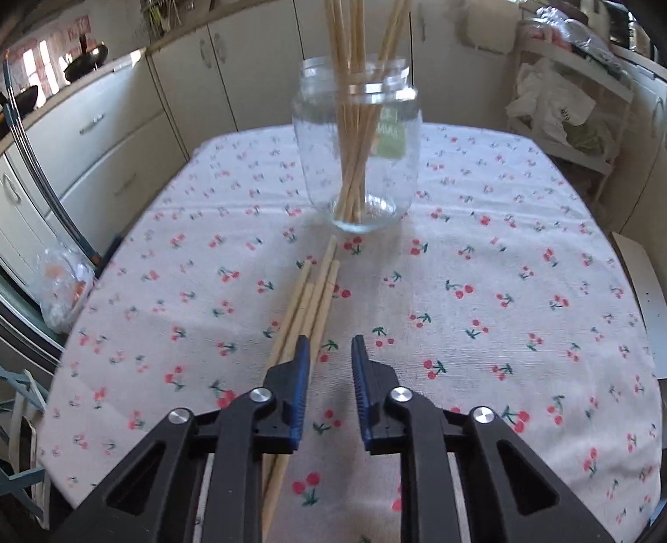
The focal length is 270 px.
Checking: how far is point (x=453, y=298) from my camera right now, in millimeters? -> 152 millimeters
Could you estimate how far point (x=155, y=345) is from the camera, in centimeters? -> 14.9 centimeters
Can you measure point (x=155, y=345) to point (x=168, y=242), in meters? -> 0.108 meters
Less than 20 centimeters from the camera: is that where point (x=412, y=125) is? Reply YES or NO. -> YES
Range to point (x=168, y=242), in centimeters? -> 21.6 centimeters
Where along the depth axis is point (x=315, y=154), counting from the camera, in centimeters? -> 15.6 centimeters
